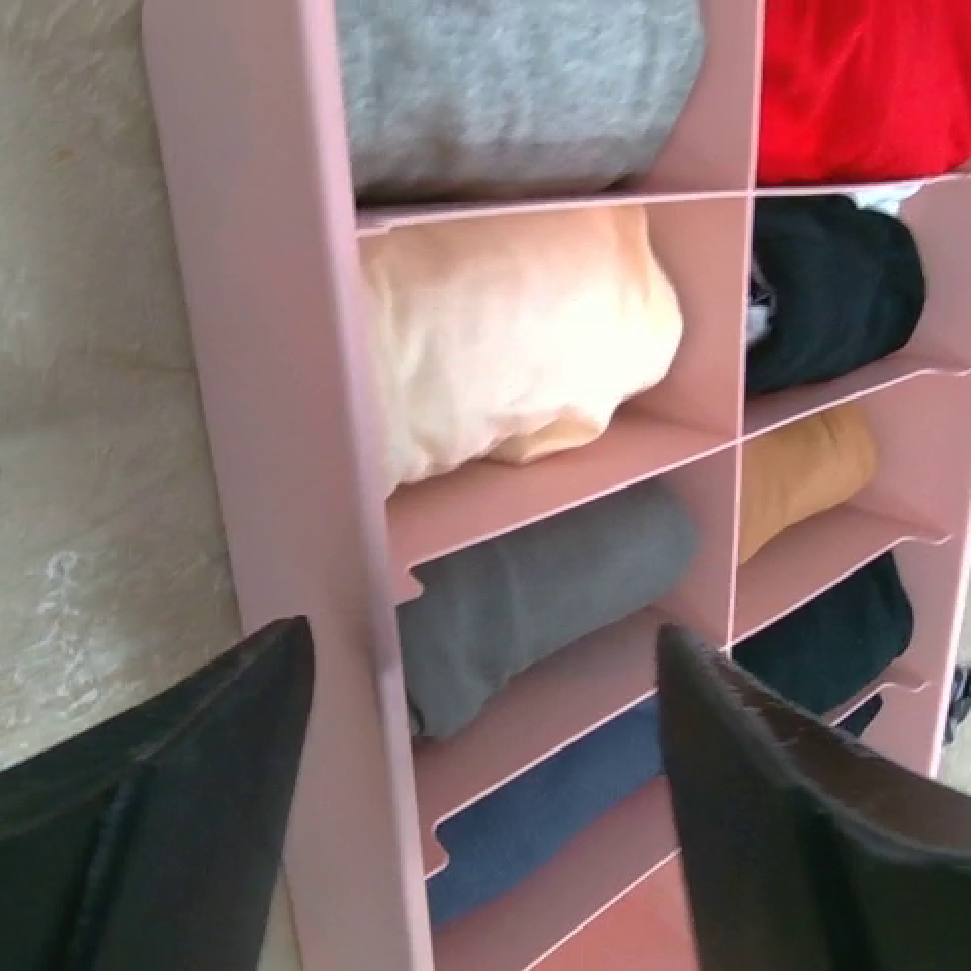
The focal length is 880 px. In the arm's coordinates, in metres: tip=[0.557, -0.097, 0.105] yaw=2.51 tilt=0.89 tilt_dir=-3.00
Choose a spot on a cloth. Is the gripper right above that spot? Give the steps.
Cloth: at (880, 100)
Going straight down, the gripper lands at: (256, 517)
Error right in the image ~ 0.139 m
Error up in the image ~ 0.101 m
Image right, in the arm's axes = (cos(yaw), sin(yaw)) = (cos(2.51), sin(2.51)) = (-0.807, 0.590)
Image up, in the arm's axes = (-sin(yaw), cos(yaw)) = (-0.590, -0.807)
Move = error right * image right + error up * image up = 0.139 * (-0.807, 0.590) + 0.101 * (-0.590, -0.807) = (-0.172, 0.001) m
New position = tip + move = (0.557, -0.097) + (-0.172, 0.001) = (0.385, -0.096) m
Distance to move = sqrt((-0.172)**2 + 0.001**2) = 0.172 m
Lined up (within 0.02 m)? 0.172 >= 0.02, so no
